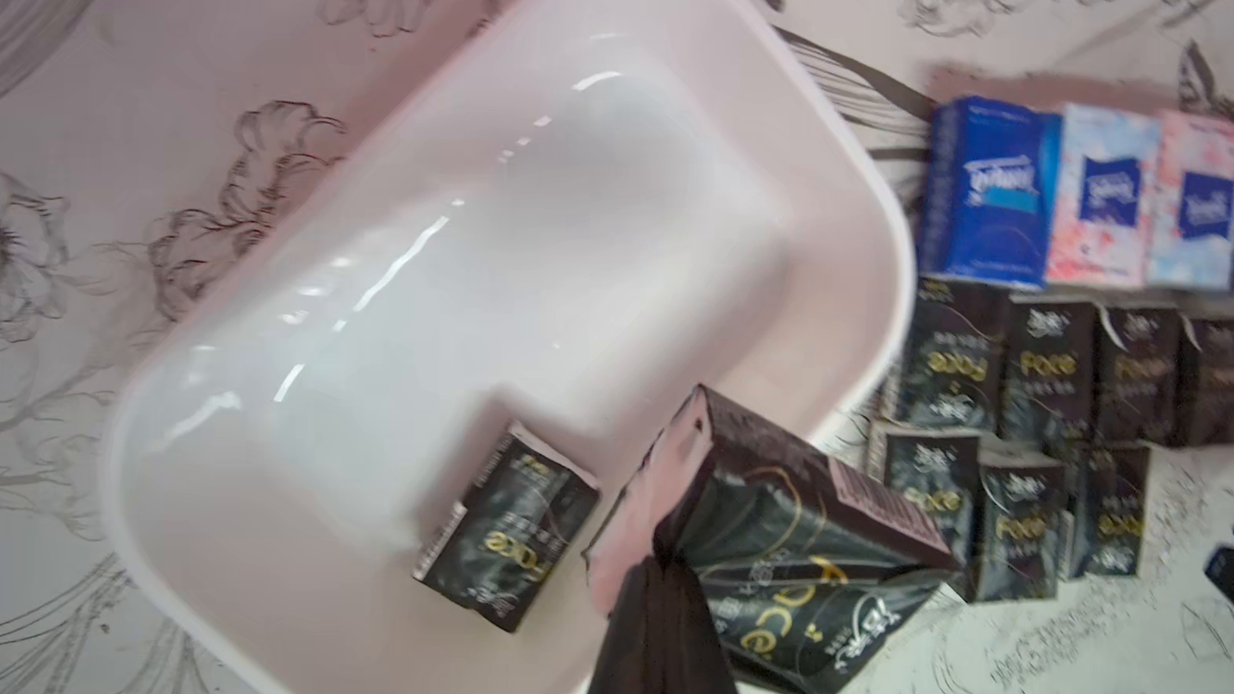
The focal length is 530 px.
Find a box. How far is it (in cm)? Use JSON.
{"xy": [508, 229], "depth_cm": 21.9}
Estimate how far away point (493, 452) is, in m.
0.204
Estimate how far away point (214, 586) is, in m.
0.166
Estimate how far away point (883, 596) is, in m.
0.105
